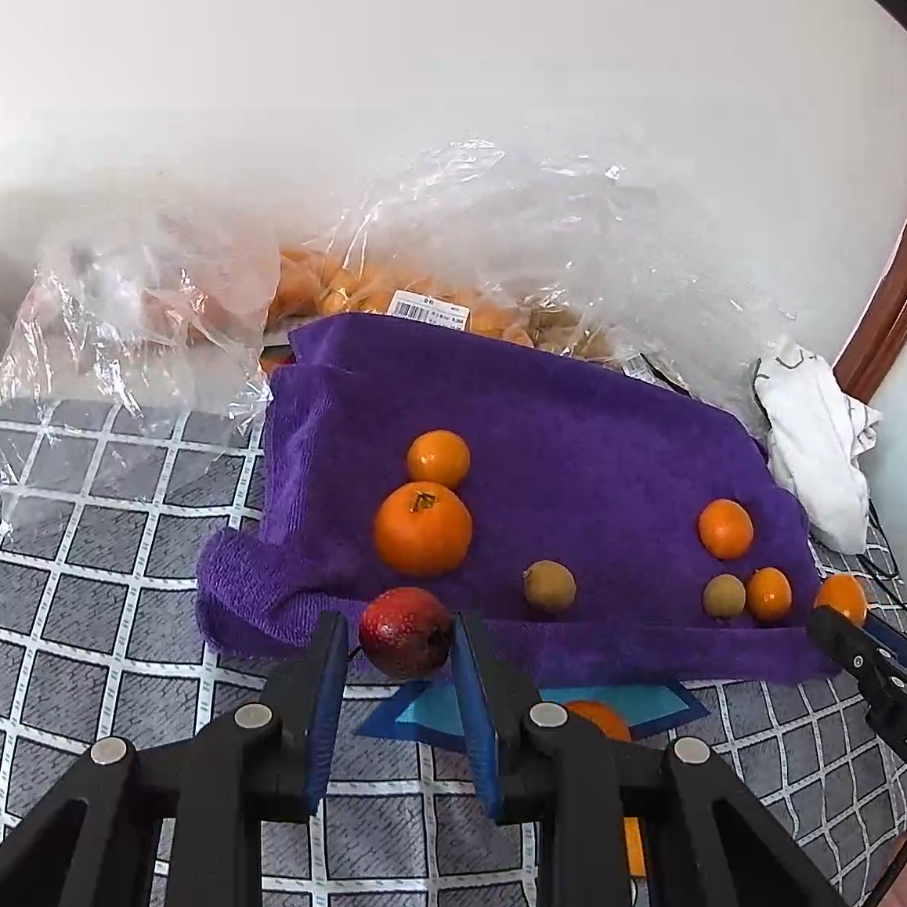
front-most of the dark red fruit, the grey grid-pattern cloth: the dark red fruit
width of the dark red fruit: 24 millimetres
